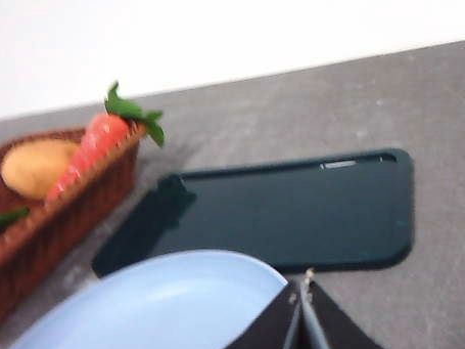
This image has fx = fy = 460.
Keeping the dark tray at pixel x=293, y=210 where it is, which way must the blue plate at pixel x=140, y=339 be moved to reach it, right or left? Right
Can you tell me whether the gripper should move up or down in the image to get closer to the blue plate at pixel x=140, y=339? Down
The dark tray at pixel x=293, y=210 is the goal: which vertical direction on screen gets the blue plate at pixel x=140, y=339 there? Up
